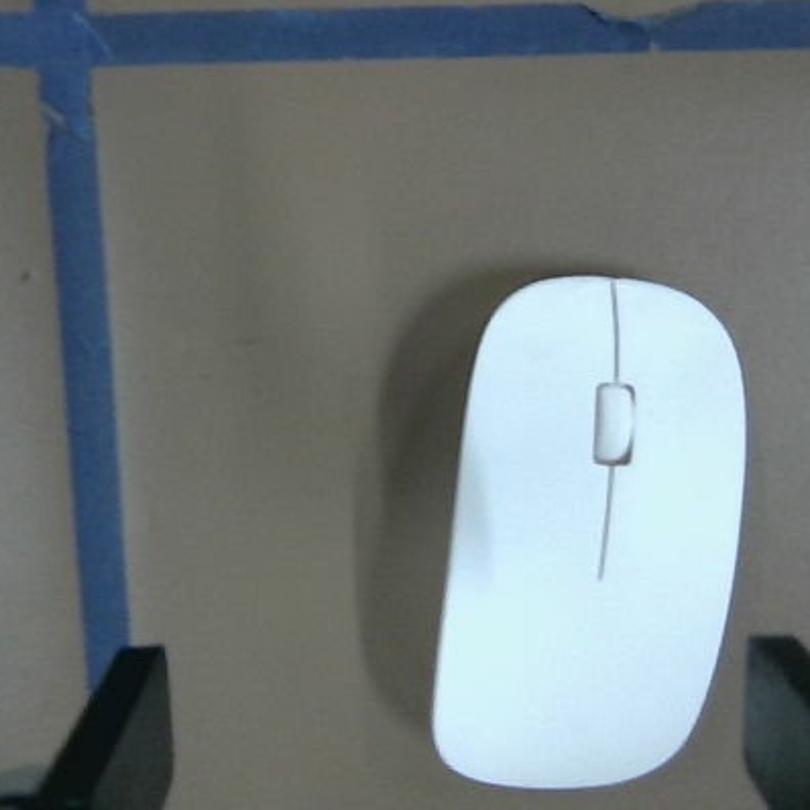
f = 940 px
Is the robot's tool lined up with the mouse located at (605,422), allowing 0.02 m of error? no
